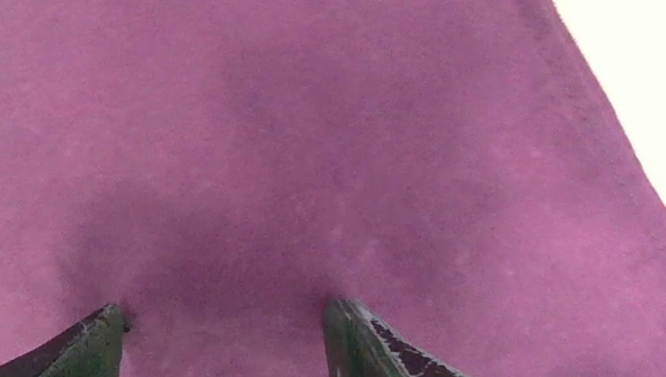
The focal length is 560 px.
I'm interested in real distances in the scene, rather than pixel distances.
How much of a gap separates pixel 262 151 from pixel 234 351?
5.6cm

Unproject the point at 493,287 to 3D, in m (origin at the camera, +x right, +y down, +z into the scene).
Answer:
(0.044, 0.028, 0.160)

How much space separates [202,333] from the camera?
150mm

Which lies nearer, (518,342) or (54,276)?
(54,276)

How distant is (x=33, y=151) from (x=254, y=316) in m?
0.073

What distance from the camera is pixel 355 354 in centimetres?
11.0

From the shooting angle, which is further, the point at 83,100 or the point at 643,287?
the point at 643,287

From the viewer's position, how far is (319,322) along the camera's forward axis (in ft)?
0.505

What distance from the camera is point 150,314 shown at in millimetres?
147

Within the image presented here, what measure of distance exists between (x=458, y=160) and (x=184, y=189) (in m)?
0.073

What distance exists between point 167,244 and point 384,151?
0.063 m

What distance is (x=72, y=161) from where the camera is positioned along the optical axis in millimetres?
141

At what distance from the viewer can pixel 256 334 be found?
0.152m

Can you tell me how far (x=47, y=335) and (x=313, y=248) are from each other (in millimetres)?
77

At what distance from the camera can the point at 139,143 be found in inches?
5.63

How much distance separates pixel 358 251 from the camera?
0.505 ft

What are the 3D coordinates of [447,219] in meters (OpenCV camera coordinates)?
(0.030, 0.009, 0.157)

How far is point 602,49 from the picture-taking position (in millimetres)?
159

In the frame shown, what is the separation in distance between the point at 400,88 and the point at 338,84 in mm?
16

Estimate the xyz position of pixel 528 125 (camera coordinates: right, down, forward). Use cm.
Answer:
(5.1, -1.7, 15.8)

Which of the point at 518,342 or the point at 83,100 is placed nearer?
the point at 83,100
